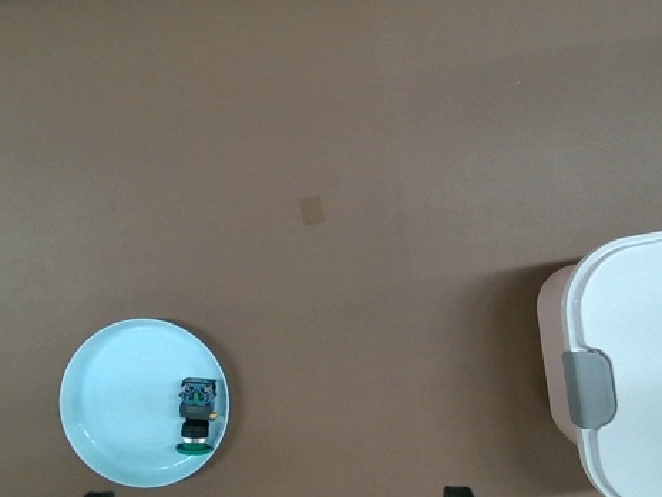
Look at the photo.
How much distance separates the camera from the light-blue plate located at (113, 413)? -> approximately 59.1 cm
Report the depth value at the spot at (520, 81). -> approximately 61.6 cm
How far would I have to move to get from the spot at (420, 351) to the light-blue plate located at (113, 413) in a straight line? -> approximately 34.6 cm
For this image, determine the depth of the spot at (604, 368). -> approximately 44.9 cm
What distance is the spot at (420, 351) from the camera at? -> approximately 60.1 cm
Now find how far the spot at (282, 111) is from the spot at (319, 332). -> approximately 24.4 cm
How far is the spot at (604, 368) located from the spot at (449, 66)? -> approximately 35.2 cm
